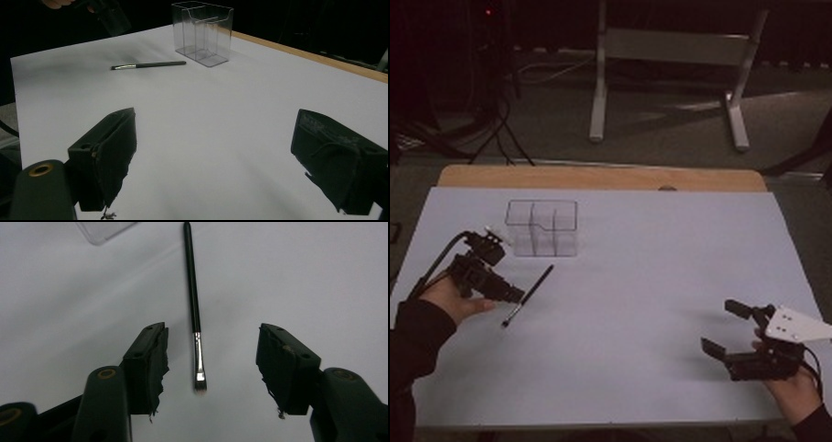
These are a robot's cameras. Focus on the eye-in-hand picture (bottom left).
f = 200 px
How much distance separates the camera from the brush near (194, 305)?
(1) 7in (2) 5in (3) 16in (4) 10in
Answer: (1) 7in
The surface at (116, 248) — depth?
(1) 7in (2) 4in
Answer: (1) 7in
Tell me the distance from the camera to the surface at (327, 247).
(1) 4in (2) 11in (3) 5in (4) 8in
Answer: (4) 8in
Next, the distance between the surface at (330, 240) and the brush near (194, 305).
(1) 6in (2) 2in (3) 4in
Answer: (1) 6in
